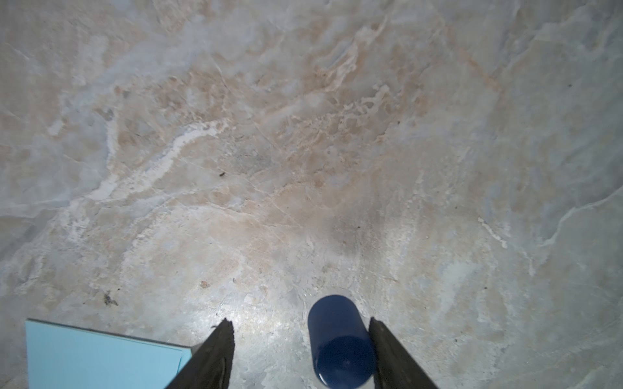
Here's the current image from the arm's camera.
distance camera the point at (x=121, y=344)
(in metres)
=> 0.15 m
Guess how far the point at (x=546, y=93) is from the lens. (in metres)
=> 0.12 m
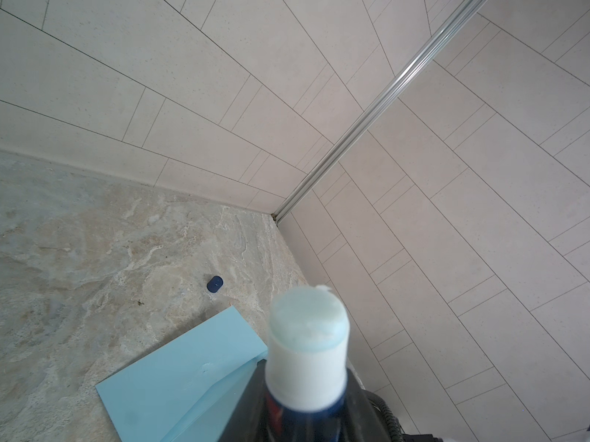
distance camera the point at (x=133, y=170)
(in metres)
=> 0.58 m
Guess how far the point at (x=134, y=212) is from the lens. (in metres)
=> 0.52 m
